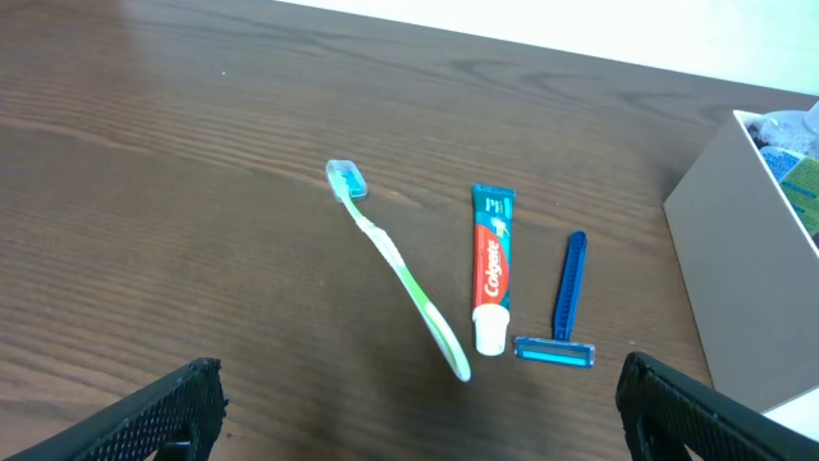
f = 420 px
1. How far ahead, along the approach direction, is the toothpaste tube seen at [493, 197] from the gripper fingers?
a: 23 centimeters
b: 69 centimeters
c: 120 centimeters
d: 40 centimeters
a
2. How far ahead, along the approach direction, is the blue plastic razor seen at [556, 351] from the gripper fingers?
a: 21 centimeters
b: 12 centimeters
b
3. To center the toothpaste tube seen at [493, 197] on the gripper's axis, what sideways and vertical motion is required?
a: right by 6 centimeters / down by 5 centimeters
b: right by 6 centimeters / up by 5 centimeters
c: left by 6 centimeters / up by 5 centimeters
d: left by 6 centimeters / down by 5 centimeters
a
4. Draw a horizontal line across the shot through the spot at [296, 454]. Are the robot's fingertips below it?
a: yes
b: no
b
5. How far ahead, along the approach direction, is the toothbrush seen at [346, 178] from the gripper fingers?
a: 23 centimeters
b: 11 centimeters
a
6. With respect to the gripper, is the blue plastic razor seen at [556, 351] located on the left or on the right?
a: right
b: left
a
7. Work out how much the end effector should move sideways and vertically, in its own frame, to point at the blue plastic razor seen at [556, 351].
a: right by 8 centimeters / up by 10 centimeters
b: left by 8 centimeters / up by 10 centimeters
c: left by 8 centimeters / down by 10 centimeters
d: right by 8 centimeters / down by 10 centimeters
d
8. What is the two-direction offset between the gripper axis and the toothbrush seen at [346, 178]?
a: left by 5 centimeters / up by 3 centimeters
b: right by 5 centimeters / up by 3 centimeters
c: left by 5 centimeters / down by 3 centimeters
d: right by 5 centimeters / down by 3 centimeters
c
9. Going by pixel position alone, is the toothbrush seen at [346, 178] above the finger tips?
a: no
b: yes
b
